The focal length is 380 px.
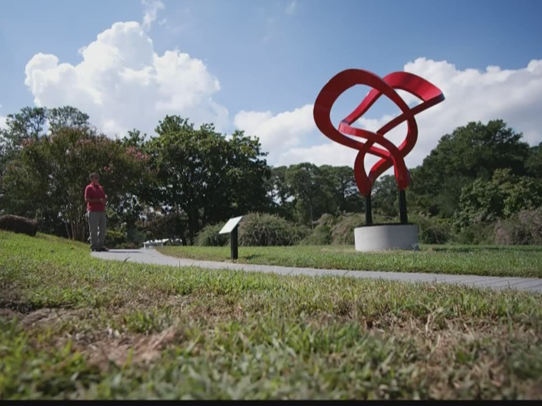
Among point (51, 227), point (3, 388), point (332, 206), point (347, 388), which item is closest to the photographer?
point (3, 388)

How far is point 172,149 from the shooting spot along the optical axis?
27217 mm

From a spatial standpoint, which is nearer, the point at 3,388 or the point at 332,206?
the point at 3,388

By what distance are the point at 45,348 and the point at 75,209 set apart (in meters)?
17.8

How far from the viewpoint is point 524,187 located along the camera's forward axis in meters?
26.3

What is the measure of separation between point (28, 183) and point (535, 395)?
20.8 m

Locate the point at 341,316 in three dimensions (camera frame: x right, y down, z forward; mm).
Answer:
(463, 756, 2555)

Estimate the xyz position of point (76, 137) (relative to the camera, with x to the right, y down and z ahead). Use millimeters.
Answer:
(-9130, -3105, 17328)

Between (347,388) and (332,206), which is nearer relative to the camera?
(347,388)

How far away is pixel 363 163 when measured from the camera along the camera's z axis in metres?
12.0

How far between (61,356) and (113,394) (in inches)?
15.6

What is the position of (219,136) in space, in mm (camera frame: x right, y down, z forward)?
(-4099, -5243, 29615)

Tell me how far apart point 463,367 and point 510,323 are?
755mm

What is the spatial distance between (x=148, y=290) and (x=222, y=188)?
2461 cm

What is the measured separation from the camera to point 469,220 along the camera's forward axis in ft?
93.3

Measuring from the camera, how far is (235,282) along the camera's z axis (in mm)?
3733

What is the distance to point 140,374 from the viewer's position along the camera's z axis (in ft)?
4.66

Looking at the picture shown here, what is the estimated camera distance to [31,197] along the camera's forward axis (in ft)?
67.6

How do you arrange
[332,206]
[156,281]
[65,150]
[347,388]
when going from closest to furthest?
[347,388] → [156,281] → [65,150] → [332,206]

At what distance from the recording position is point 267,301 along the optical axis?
9.41ft

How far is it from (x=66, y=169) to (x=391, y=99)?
46.4 feet

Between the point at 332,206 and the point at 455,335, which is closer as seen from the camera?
the point at 455,335

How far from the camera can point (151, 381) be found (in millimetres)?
1354
